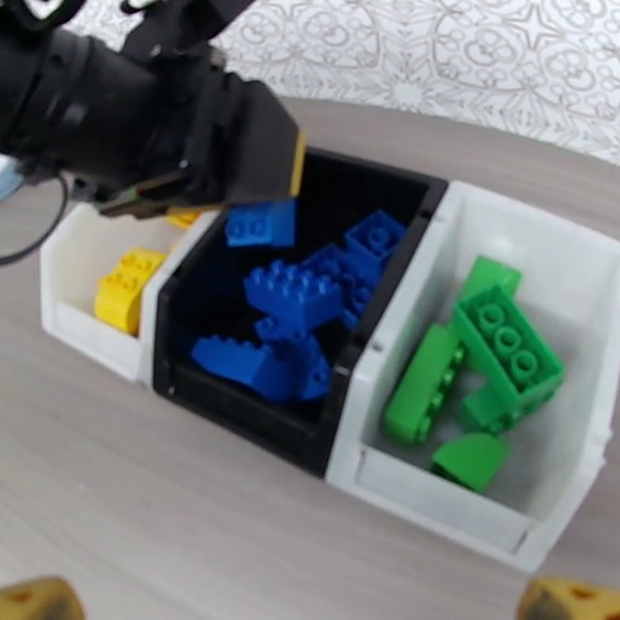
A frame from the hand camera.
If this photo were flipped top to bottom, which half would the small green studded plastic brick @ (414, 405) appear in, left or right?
Right.

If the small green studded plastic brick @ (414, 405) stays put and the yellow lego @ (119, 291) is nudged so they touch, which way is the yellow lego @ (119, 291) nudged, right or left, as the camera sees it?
Right.

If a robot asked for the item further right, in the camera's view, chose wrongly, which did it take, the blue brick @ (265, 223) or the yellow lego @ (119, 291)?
The yellow lego.

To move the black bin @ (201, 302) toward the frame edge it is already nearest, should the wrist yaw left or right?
Right.

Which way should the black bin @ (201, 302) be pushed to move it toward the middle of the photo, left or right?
Right.

